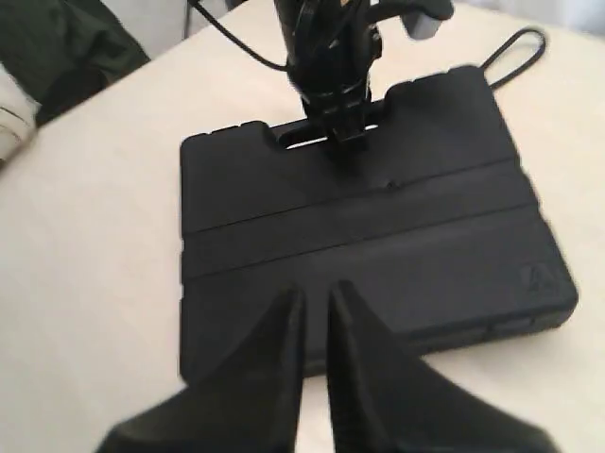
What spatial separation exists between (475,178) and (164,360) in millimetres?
292

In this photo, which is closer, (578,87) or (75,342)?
(75,342)

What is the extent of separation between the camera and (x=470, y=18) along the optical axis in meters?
0.645

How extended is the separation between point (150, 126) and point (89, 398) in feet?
1.135

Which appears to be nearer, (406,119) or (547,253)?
(547,253)

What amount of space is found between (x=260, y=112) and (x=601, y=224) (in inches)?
15.27

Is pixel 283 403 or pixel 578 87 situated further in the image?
pixel 578 87

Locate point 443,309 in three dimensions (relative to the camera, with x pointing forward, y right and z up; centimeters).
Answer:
(31.1, 9.4, -6.8)

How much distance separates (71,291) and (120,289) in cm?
4.9

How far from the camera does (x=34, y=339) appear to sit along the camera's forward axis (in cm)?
41.6

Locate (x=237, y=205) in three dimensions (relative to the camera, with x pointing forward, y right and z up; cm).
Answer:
(38.9, -5.3, 0.2)

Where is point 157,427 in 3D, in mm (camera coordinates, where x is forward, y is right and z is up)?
(54, -17, -25)

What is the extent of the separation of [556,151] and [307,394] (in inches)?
13.64

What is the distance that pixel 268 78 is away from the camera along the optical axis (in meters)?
0.642

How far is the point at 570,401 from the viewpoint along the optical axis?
32.7cm

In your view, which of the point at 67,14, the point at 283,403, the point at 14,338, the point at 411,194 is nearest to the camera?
the point at 283,403

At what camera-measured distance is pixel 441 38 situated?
645 mm

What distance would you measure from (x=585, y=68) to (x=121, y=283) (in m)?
0.571

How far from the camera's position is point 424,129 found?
0.413m

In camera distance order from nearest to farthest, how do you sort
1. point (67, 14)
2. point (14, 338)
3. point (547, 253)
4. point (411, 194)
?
point (547, 253) < point (411, 194) < point (14, 338) < point (67, 14)

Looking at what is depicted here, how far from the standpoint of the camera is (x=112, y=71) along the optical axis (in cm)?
101.7

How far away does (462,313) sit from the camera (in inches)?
12.10

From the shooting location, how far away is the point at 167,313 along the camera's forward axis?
0.416 meters
